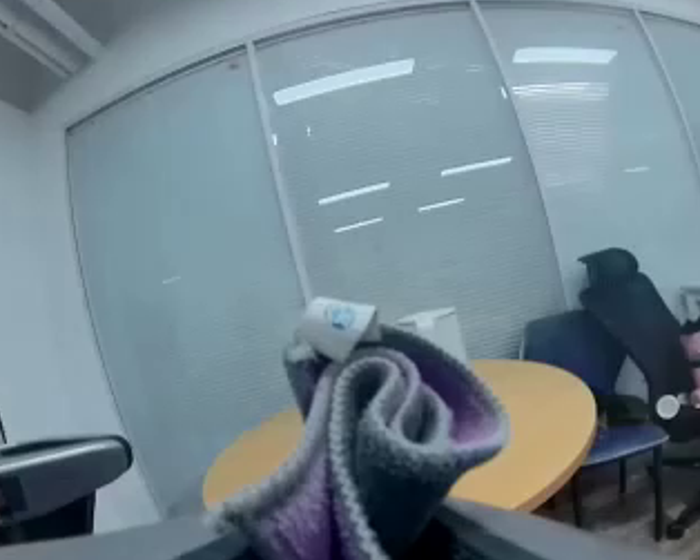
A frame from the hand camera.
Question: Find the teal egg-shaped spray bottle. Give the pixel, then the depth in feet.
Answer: I don't see the teal egg-shaped spray bottle anywhere in the frame.

Question: From where the camera sits, does point [246, 371] lie nearer than the cloth near [380, 512]?
Answer: no

Question: Checking: how far is point [190, 293] from point [170, 246]? [feet] Use a full sentence.
Answer: The actual distance between point [190, 293] and point [170, 246] is close to 0.7 ft.

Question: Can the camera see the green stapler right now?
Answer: no

